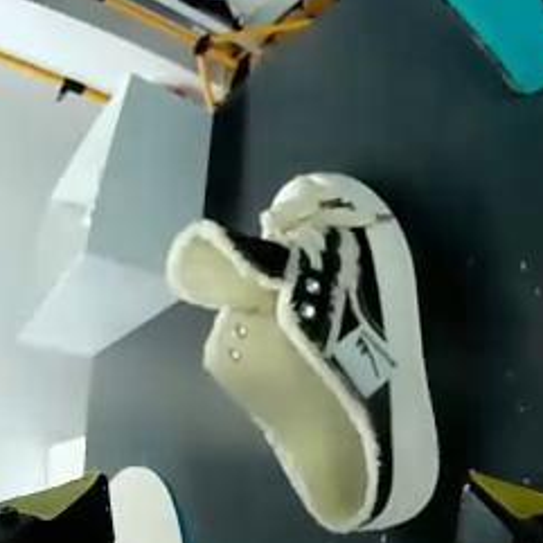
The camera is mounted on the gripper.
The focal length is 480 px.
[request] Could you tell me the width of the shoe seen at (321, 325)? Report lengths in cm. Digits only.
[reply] 12.6
